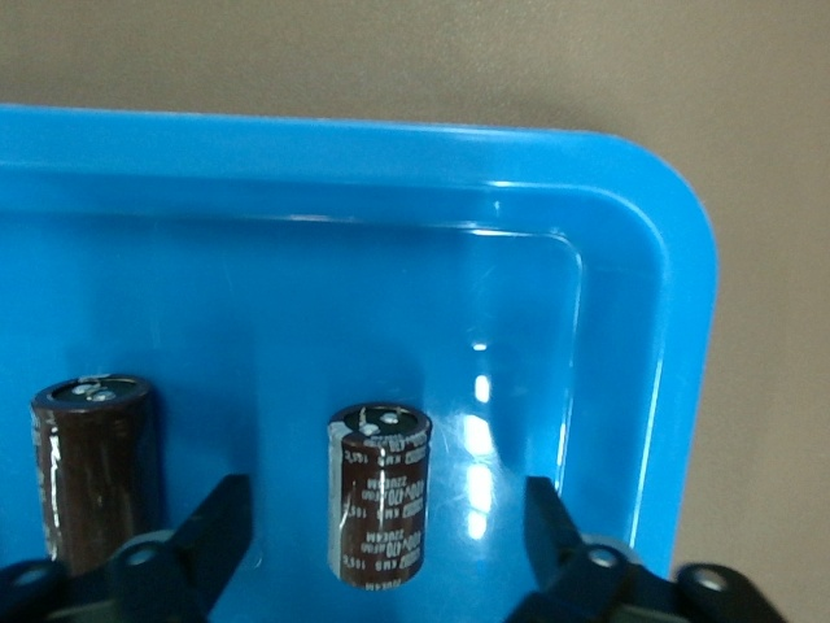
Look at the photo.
Query: Quick check: width of the brown capacitor at <380, 493>? Report lengths in inches. Number only.
Result: 1.1
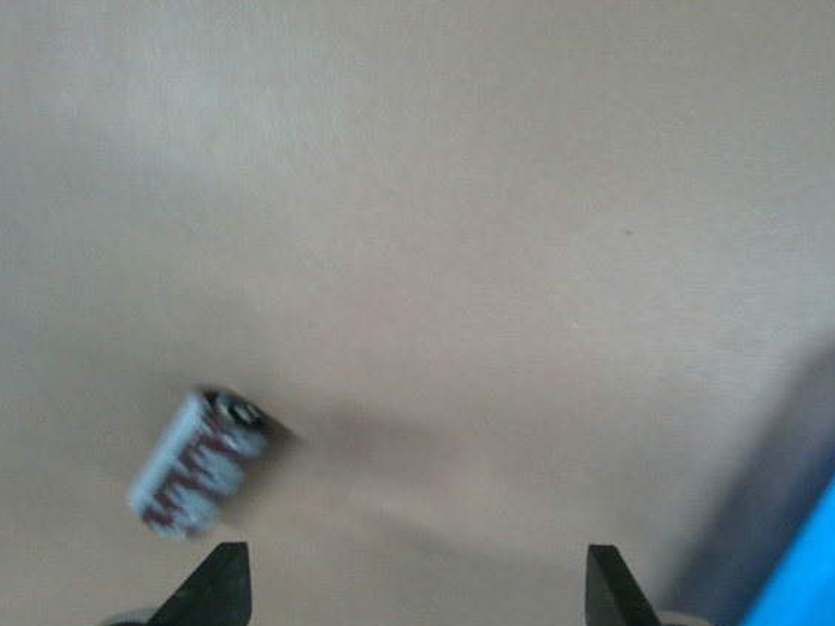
Query: Quick check: width of the electrolytic capacitor at <202, 460>? Report lengths in inches. Number only.
Result: 1.2
